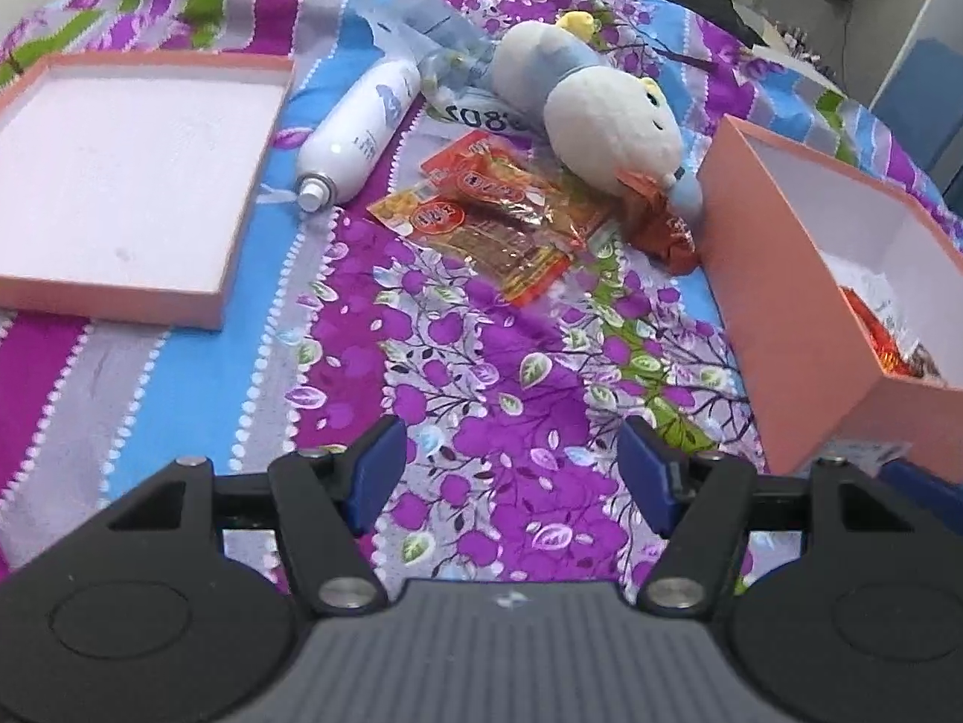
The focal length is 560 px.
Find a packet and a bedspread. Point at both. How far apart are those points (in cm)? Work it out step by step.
Packet: pixel (512, 255), depth ≈ 42.2 cm
Bedspread: pixel (45, 416), depth ≈ 21.7 cm
Gap across the image ≈ 27.2 cm
Depth gap = 42.2 − 21.7 = 20.5 cm
Distance = √(gap across the image² + depth gap²) = √(27.2² + 20.5²) = 34.1 cm
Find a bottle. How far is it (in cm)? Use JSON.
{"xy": [338, 158], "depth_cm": 39.2}
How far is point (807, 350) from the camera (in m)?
0.333
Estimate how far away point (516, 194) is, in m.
0.460
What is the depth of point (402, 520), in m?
0.253
